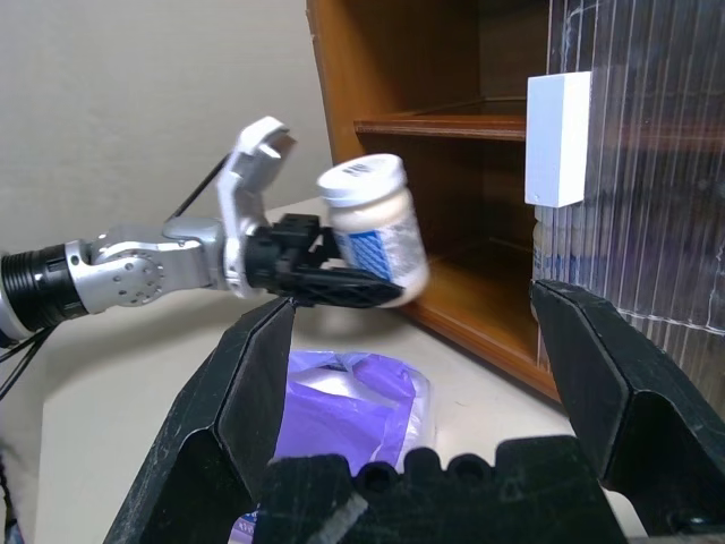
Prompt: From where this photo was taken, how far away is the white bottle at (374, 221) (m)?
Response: 0.277 m

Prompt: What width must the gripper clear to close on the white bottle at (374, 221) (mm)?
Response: 54 mm

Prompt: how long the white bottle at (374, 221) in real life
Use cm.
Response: 10.3 cm

